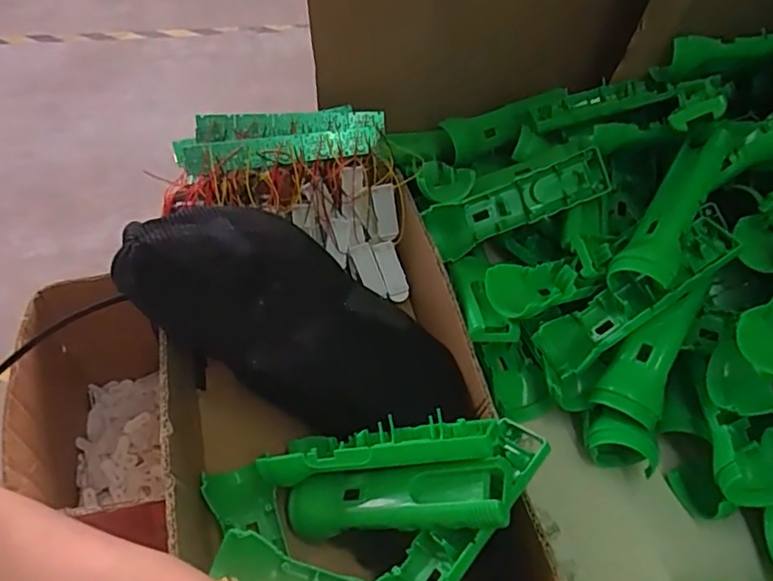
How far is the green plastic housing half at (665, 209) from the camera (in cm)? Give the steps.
Opposite edges: (727, 131), (639, 274)
True size ≈ 12.8 cm
Apparent size = sqrt((727 - 639)^2 + (274 - 131)^2) = 168 px
Focal length ≈ 600 px
Distance from the camera = focal length * true size / apparent size = 600 * 12.8 / 168 = 45.7 cm
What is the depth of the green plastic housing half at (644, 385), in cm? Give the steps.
Opposite edges: (706, 279), (648, 476)
True size ≈ 15.8 cm
Apparent size = sqrt((706 - 648)^2 + (476 - 279)^2) = 205 px
Distance from the camera = focal length * true size / apparent size = 600 * 15.8 / 205 = 46.2 cm
